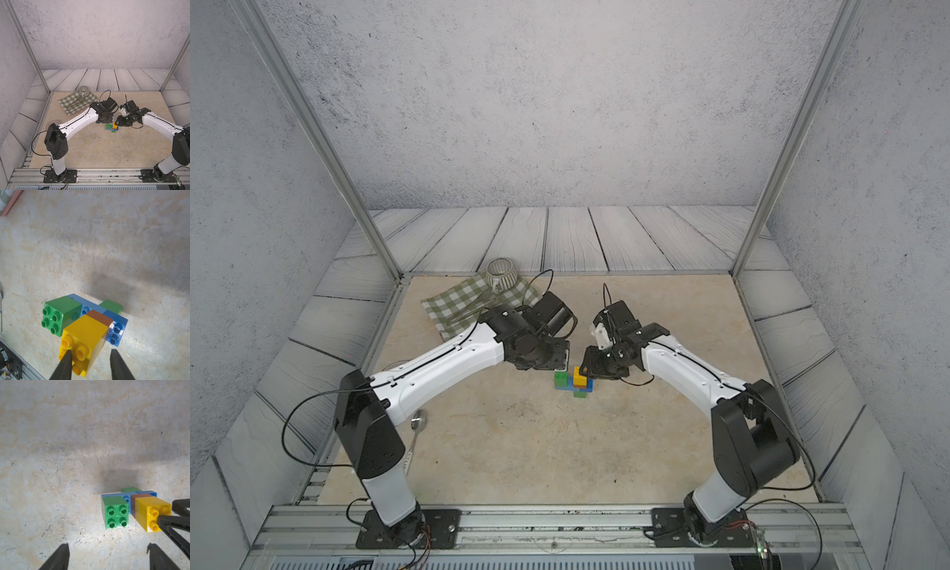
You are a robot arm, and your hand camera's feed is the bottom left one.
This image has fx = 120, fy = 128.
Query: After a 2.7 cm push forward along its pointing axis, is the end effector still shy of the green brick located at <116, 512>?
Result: Yes
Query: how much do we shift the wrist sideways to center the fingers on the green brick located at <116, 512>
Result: I'd say 1.4 cm to the right.
